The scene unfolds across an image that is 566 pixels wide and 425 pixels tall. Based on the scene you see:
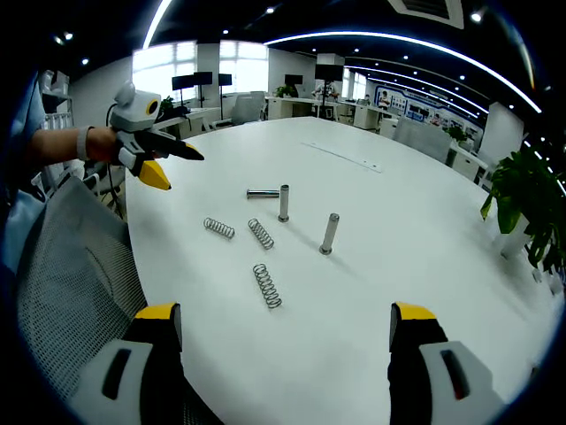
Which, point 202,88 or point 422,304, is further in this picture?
point 202,88

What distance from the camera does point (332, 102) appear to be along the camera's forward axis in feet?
11.775

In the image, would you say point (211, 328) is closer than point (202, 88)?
Yes

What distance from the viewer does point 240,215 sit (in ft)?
0.978

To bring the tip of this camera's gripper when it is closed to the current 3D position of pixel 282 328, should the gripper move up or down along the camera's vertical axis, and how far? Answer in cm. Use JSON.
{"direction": "down", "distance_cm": 4.7}

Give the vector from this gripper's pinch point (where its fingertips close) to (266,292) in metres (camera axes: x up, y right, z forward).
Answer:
(-0.018, -0.026, 0.066)

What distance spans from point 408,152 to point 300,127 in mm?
549

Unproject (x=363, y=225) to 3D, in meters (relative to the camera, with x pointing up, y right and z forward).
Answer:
(-0.010, 0.127, 0.291)

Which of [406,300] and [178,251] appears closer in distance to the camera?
[406,300]

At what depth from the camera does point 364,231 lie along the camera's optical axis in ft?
0.918

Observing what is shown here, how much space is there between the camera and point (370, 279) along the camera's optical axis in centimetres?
21.1

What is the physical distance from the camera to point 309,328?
164mm

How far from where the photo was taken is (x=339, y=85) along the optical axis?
13.891ft

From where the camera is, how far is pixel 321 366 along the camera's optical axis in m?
0.132

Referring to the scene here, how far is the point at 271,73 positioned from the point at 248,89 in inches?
37.14

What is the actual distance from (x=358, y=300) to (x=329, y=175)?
0.311 meters

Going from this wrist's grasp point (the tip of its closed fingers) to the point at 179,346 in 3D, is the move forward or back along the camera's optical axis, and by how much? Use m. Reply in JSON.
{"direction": "back", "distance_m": 0.063}

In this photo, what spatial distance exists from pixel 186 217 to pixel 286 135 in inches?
22.46

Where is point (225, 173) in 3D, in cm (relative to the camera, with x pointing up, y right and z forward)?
(10.7, -14.4, 41.6)

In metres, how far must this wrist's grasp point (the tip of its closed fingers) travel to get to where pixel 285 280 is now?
0.085

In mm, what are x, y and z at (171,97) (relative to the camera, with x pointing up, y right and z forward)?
(2122, -2020, 2258)

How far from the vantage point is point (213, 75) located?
11.426 ft

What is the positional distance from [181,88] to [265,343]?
4920mm

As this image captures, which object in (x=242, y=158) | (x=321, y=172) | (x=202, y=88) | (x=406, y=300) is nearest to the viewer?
(x=406, y=300)

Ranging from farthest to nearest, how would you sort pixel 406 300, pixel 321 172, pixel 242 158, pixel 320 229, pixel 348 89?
pixel 348 89 → pixel 242 158 → pixel 321 172 → pixel 320 229 → pixel 406 300

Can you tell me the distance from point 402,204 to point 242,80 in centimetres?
550.5

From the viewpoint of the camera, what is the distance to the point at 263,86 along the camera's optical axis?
443.9 centimetres
